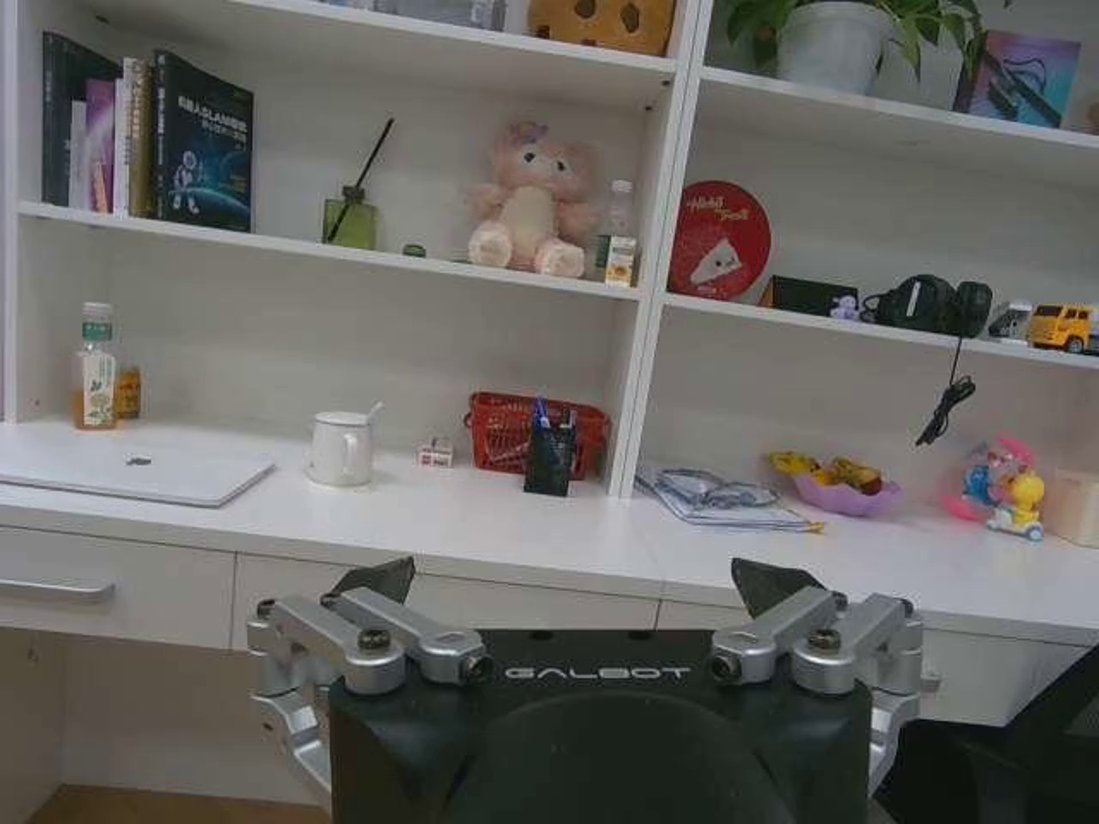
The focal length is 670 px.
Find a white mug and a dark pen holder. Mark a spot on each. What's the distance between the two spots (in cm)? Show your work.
White mug: pixel (340, 447), depth ≈ 96.6 cm
Dark pen holder: pixel (550, 457), depth ≈ 107.8 cm
Gap in the image plane ≈ 30.4 cm
Depth gap = 107.8 − 96.6 = 11.2 cm
Straight-line distance = √(gap in the image plane² + depth gap²) = √(30.4² + 11.2²) = 32.4 cm
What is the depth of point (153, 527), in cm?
75.7
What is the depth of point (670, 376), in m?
1.341
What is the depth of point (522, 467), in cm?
118.8
